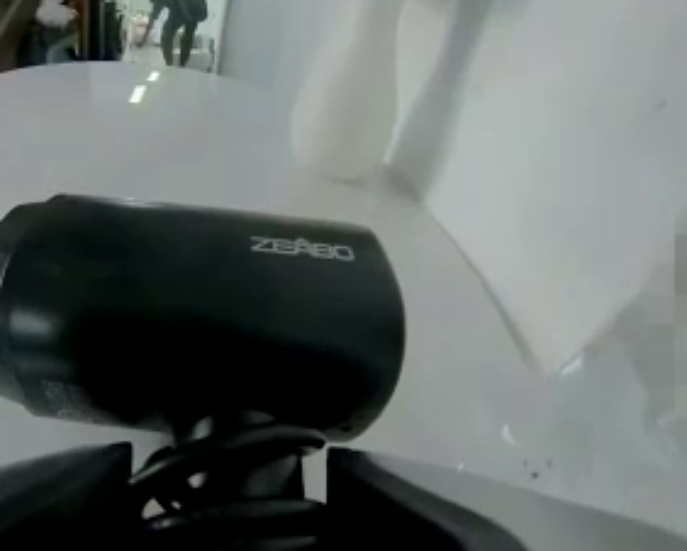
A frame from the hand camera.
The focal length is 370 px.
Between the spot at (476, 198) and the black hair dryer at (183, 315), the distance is 30.8 cm.
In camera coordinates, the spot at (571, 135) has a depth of 24.8 cm.
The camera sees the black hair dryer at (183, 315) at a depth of 9.0 cm.
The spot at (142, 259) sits 8.9 cm from the camera.
